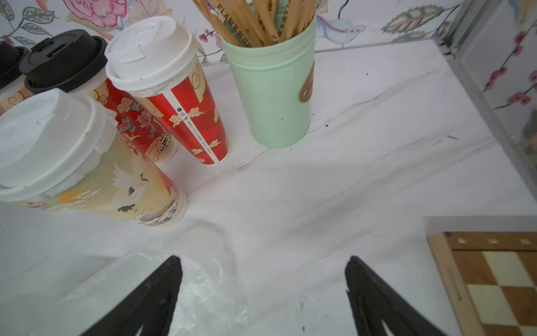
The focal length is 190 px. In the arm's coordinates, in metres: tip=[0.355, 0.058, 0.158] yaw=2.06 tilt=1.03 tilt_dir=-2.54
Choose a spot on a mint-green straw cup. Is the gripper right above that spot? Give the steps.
Mint-green straw cup: pixel (271, 70)
Spot straight below the gripper: (285, 278)
Gap right in the image ≈ 0.005 m, ignoring height (the point only appears left of the landing spot because of the viewpoint)
Gap up in the image ≈ 0.169 m
Image right, in the arm's axes = (cos(yaw), sin(yaw)) = (cos(2.06), sin(2.06)) = (-0.470, 0.883)
Image up, in the arm's axes = (-sin(yaw), cos(yaw)) = (-0.883, -0.470)
Move = gap right · image right + gap up · image up = 0.005 · (-0.470, 0.883) + 0.169 · (-0.883, -0.470) = (-0.152, -0.075) m
New position = tip + move = (0.355, 0.058) + (-0.152, -0.075) = (0.203, -0.017) m
Distance to move = √((-0.152)² + (-0.075)²) = 0.169 m
Lined up (within 0.02 m)? 0.169 ≥ 0.02, so no
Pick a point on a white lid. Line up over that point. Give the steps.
White lid: pixel (152, 50)
Spot straight below the gripper: (285, 278)
Gap right in the image ≈ -0.086 m
Gap up in the image ≈ 0.144 m
Image right, in the arm's axes = (cos(yaw), sin(yaw)) = (cos(2.06), sin(2.06)) = (-0.470, 0.883)
Image up, in the arm's axes = (-sin(yaw), cos(yaw)) = (-0.883, -0.470)
Move = gap right · image right + gap up · image up = -0.086 · (-0.470, 0.883) + 0.144 · (-0.883, -0.470) = (-0.087, -0.144) m
New position = tip + move = (0.355, 0.058) + (-0.087, -0.144) = (0.268, -0.086) m
Distance to move = √((-0.087)² + (-0.144)²) = 0.168 m
Lined up before the move (within 0.02 m)? 0.168 ≥ 0.02, so no
